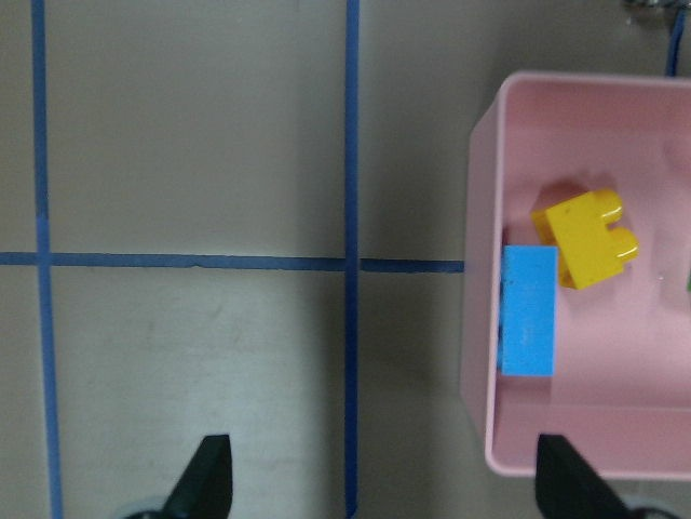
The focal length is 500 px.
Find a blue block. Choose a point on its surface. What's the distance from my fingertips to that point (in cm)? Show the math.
Where the fingertips would meet: pixel (387, 441), depth ≈ 16.0 cm
Blue block: pixel (529, 265), depth ≈ 36.6 cm
Ahead = object depth − fingertip depth = 36.6 − 16.0 = 20.6 cm
Right of the fingertips ≈ 12.0 cm
Down from the fingertips ≈ -5.5 cm
Total distance = √(ahead² + right² + down²) = √(20.6² + 12.0² + (-5.5)²) = 24.5 cm
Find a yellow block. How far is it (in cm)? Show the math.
Position in the image: (596, 251)
Edge pixels: (572, 198), (605, 278)
Size in the image = √((605 − 572)² + (278 − 198)²) = 87 px
Physical size ≈ 6.4 cm
Depth = focal length × physical size ÷ size in the image = 500 × 6.4 ÷ 87 = 36.8 cm
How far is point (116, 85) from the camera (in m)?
0.388
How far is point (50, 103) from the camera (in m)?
0.388
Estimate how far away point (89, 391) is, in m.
0.402
